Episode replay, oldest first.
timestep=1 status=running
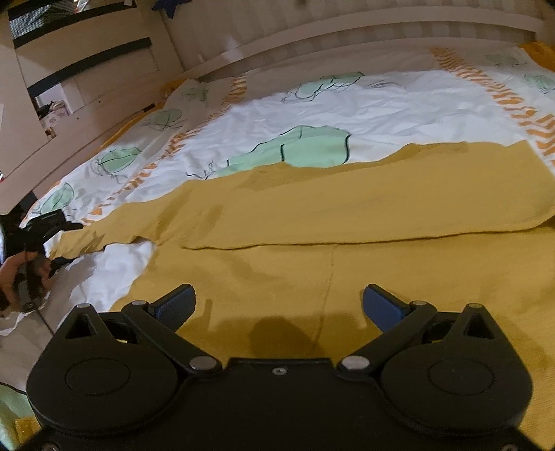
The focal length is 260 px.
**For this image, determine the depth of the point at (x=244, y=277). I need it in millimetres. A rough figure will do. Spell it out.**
One hundred eighty-nine millimetres.

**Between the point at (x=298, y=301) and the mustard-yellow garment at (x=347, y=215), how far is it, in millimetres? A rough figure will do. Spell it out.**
Eighty-five millimetres.

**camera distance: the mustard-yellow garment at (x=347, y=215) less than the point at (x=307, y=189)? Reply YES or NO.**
YES.

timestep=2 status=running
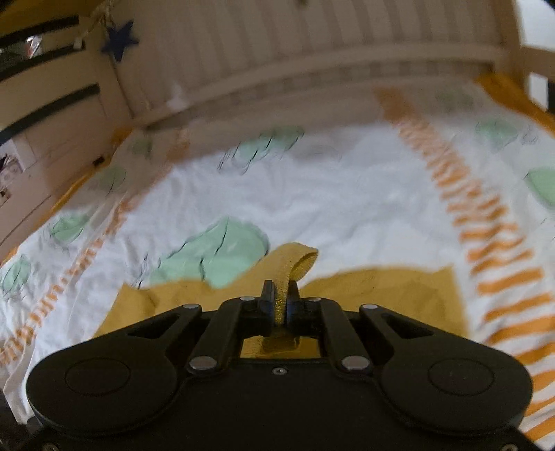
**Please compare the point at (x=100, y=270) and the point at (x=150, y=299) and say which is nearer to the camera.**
The point at (x=150, y=299).

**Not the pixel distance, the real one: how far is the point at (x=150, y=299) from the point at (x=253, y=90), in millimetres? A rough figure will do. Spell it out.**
Nine hundred forty-two millimetres.

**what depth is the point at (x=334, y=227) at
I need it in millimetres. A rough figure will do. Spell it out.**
Three hundred forty-eight millimetres.

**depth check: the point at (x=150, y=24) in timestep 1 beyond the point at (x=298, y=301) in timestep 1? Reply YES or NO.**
YES.

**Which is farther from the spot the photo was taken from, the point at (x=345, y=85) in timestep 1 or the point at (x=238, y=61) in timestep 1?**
The point at (x=238, y=61) in timestep 1.

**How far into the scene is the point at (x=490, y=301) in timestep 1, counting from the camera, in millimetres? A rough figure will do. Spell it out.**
One hundred one millimetres.

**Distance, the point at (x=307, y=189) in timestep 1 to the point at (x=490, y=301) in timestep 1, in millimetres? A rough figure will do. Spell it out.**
One hundred ninety-six millimetres.

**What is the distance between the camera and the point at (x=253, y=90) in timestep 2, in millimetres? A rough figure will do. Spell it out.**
Nine hundred eighty-two millimetres.

